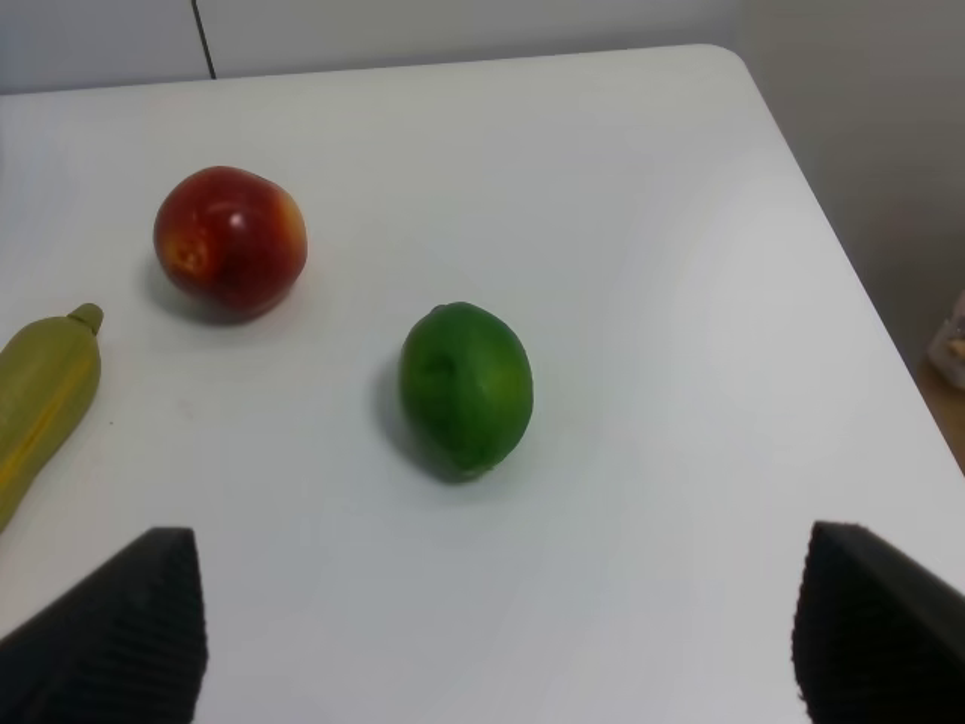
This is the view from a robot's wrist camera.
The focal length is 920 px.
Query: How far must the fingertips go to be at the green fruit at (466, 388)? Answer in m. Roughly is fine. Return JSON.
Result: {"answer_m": 0.30}
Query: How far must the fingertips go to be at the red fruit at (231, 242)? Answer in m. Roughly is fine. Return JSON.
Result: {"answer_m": 0.39}
